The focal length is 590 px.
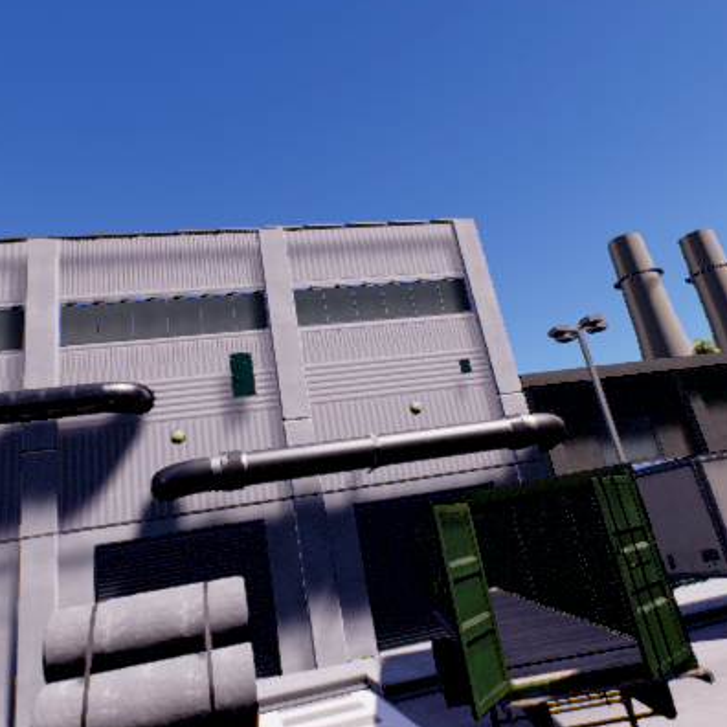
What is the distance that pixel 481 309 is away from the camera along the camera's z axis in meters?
23.0

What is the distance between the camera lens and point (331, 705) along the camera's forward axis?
14.2m

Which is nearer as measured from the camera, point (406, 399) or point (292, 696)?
point (292, 696)

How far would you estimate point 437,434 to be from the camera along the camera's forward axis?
63.9ft

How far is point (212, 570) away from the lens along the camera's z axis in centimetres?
1825

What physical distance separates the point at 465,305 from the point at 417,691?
13813 millimetres

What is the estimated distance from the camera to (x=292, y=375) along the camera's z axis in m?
20.4

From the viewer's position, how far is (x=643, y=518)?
22.6ft

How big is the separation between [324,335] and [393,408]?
365 cm

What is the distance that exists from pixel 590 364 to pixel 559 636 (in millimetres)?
16348

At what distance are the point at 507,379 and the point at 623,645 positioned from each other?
15.1 m

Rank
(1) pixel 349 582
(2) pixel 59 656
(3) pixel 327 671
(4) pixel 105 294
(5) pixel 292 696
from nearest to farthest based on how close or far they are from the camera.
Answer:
(2) pixel 59 656 → (5) pixel 292 696 → (3) pixel 327 671 → (1) pixel 349 582 → (4) pixel 105 294

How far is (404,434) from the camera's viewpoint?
19.3m

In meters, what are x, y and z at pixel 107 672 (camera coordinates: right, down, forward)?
(-2.92, 3.50, 6.77)

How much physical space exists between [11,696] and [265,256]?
15.3 meters

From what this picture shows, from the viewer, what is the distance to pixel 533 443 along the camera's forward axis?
67.0ft

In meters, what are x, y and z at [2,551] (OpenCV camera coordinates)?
(-10.43, 5.40, 16.89)

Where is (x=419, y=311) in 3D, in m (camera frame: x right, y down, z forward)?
(2.14, -2.06, 22.71)

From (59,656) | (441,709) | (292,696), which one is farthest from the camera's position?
(292,696)

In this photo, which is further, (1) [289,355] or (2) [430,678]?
(1) [289,355]

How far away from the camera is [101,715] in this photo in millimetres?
6317

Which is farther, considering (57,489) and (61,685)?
(57,489)

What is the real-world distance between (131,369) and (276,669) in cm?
1034
